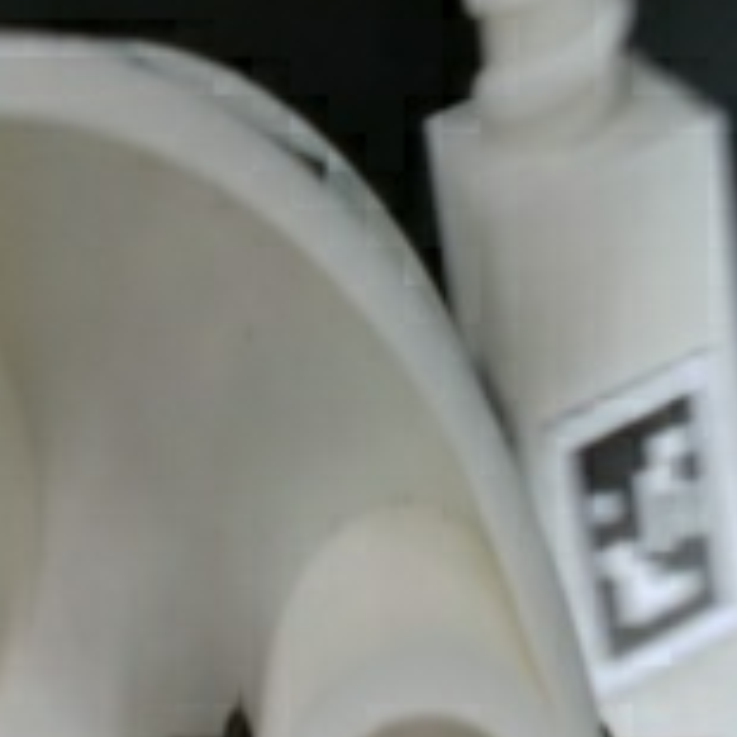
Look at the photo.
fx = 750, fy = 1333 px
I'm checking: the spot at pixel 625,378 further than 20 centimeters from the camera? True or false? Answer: False.
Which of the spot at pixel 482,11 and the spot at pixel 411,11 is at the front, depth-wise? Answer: Closer: the spot at pixel 482,11
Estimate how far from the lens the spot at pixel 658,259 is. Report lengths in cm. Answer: 10.9 centimeters.
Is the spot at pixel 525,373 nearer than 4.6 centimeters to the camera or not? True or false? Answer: False.
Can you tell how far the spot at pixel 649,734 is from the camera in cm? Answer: It's 11.4 centimeters away.
